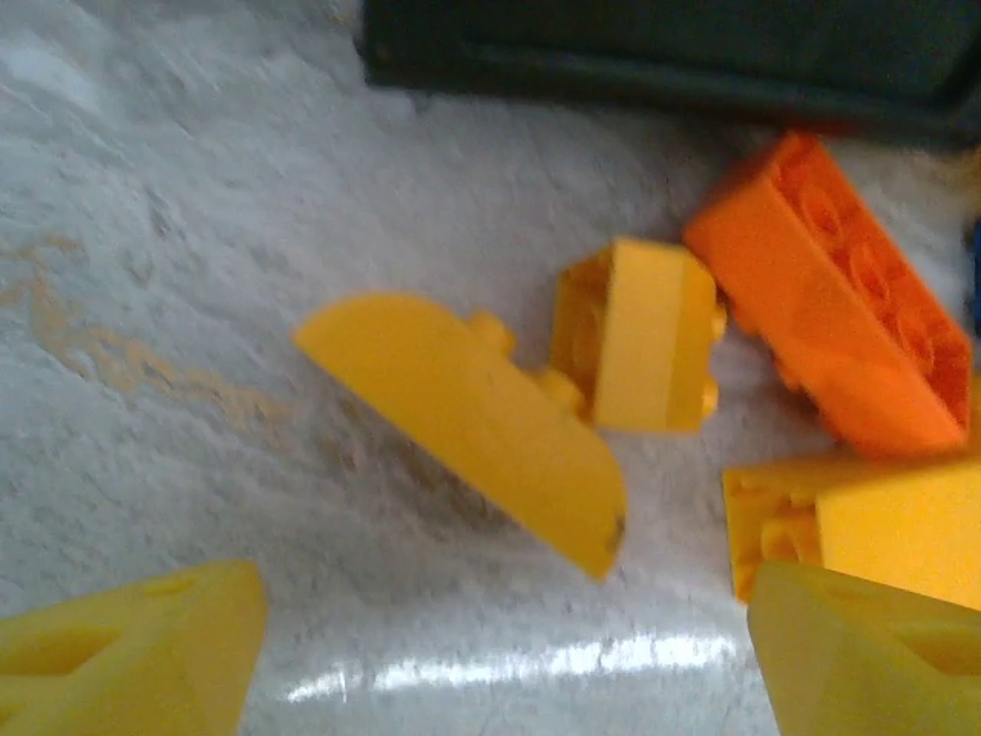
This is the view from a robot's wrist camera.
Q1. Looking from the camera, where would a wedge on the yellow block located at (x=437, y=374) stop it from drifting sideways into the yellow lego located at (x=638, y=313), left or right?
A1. Right

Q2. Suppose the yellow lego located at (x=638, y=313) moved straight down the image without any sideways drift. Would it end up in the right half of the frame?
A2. Yes

